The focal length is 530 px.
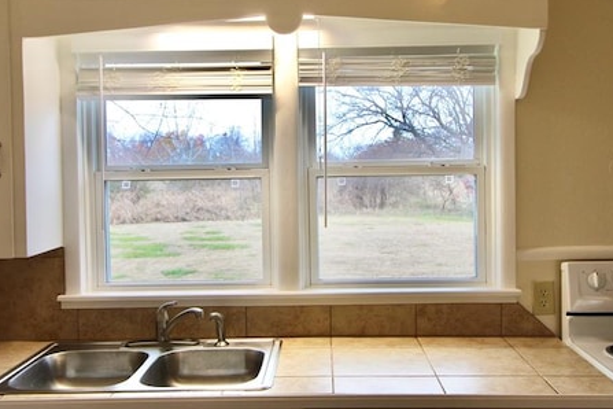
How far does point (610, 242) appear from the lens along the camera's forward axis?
190cm

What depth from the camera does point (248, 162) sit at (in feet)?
6.67

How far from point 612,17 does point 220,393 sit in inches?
71.3

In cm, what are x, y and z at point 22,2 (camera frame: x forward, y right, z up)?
(165, -88, 63)

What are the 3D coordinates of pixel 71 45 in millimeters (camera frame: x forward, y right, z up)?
(1912, -844, 571)

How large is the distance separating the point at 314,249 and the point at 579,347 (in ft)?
3.17

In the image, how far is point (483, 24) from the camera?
162cm

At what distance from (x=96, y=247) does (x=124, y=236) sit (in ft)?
0.35

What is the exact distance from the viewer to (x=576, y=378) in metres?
1.51

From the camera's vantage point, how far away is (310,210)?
201cm

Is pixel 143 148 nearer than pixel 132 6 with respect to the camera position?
No

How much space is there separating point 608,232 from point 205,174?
4.89ft

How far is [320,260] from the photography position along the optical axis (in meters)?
2.03

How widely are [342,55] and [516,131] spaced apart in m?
0.69

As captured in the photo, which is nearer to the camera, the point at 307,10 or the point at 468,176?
the point at 307,10

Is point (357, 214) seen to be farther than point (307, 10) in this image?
Yes

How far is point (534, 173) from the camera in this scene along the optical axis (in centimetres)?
190

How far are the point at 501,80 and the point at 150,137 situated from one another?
4.34ft

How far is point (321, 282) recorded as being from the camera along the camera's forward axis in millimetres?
2021

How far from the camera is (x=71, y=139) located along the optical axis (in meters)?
1.94

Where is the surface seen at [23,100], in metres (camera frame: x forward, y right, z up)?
(1.67, -0.89, 0.33)
